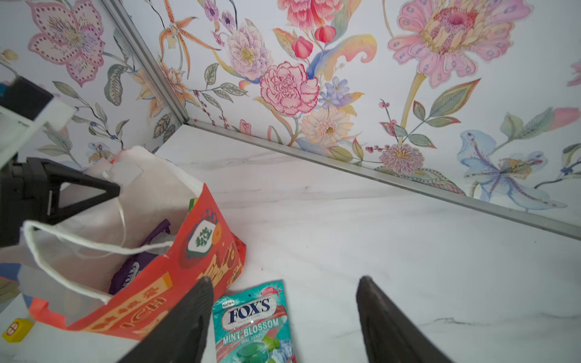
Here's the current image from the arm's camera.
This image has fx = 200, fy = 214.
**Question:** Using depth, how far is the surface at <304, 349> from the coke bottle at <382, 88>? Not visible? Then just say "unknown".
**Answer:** unknown

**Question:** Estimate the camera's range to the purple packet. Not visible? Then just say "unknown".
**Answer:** 37.2 centimeters.

